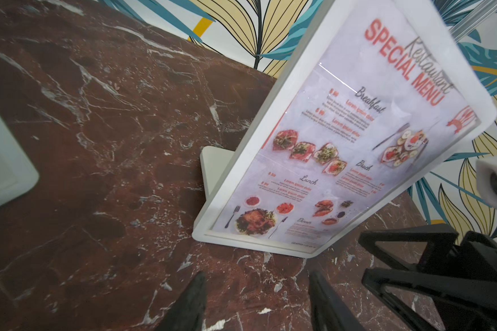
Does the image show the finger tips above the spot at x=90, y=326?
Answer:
yes
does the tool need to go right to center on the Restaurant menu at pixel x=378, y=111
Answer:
yes
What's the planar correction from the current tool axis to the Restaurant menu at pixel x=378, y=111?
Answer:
3.3 inches right; 2.4 inches up
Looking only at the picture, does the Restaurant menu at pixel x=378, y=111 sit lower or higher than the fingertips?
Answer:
higher
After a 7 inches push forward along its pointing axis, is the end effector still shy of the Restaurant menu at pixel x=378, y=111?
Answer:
no
